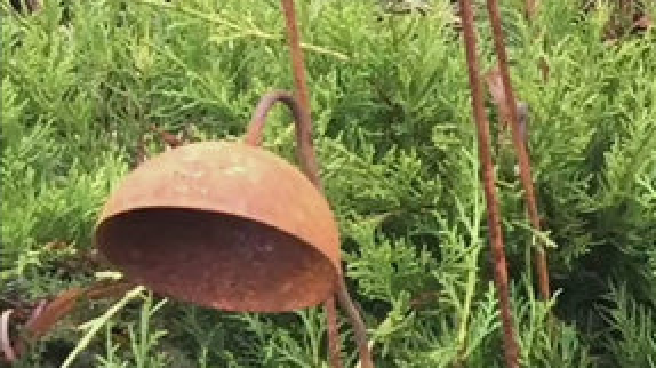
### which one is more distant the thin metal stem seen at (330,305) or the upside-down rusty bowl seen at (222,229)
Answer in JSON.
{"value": "thin metal stem"}

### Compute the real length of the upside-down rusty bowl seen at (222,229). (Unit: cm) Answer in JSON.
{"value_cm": 9.3}

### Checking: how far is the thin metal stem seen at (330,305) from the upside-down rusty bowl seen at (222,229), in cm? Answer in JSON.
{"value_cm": 15.2}

